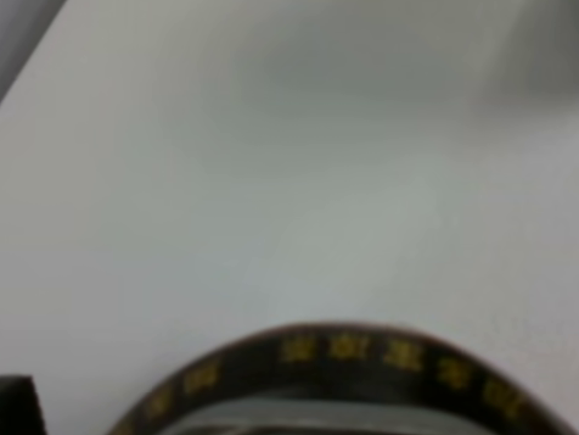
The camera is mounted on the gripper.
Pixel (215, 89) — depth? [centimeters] roughly 20.2cm
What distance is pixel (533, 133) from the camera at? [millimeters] roughly 184mm
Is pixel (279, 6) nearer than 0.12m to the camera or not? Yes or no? no
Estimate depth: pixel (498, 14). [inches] roughly 7.6in
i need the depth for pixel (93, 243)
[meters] roughly 0.196m
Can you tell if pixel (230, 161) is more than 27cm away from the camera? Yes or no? no
